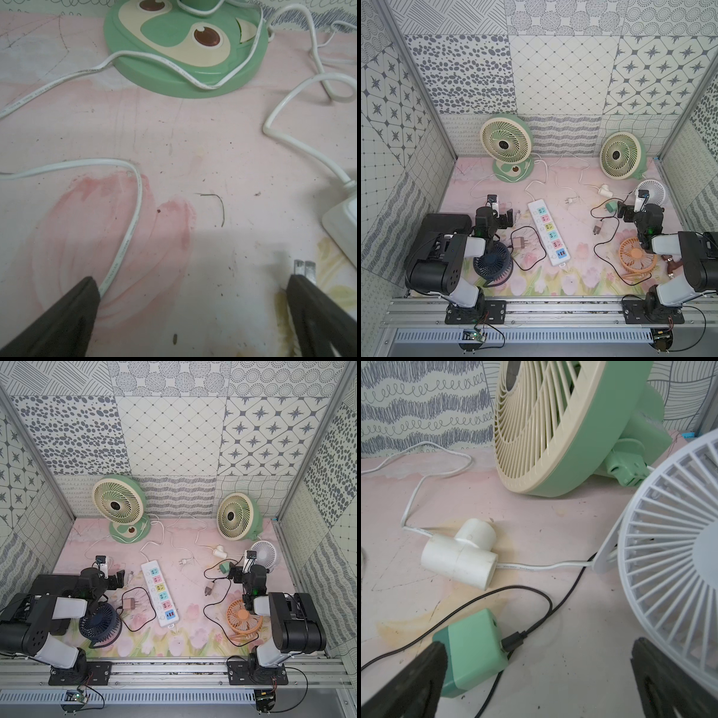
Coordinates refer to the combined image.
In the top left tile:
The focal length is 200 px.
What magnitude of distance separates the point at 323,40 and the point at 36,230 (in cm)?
47.0

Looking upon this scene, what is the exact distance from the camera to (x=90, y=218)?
158 mm

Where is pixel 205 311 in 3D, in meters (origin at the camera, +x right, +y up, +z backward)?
(0.018, -0.079, -0.128)

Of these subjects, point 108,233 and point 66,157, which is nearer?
point 108,233

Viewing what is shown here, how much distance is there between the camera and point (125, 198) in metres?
0.167

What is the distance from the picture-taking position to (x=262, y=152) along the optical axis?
19.3 cm

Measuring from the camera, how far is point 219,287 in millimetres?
135

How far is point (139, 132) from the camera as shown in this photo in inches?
8.03

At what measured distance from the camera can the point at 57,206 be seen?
0.536 ft

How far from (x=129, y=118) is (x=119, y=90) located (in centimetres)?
4.7

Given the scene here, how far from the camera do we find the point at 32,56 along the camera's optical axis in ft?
0.880

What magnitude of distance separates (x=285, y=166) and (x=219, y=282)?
11.8 centimetres

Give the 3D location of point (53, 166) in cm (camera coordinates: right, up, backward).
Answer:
(-10.7, 1.0, -18.2)

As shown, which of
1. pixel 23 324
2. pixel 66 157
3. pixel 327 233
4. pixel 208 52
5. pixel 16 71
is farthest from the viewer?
pixel 16 71

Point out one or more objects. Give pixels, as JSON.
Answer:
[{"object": "flat white fan cord", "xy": [127, 235]}, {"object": "thick round strip cord", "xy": [297, 145]}]

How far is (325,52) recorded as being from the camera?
0.300 m

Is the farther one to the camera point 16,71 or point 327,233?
point 16,71

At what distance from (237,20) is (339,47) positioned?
0.658 ft
